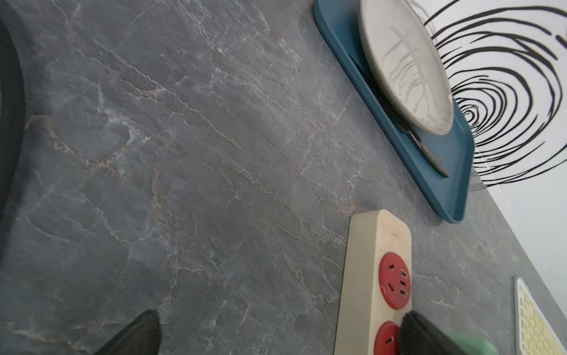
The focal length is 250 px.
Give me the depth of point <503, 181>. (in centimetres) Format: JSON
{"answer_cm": 46.3}
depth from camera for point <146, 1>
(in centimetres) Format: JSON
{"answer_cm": 15.8}
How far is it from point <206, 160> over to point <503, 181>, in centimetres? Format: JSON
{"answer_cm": 55.1}
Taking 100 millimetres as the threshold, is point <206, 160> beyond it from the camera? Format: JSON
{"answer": true}
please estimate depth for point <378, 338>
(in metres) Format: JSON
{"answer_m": 0.159}
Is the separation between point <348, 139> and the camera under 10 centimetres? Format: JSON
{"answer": false}
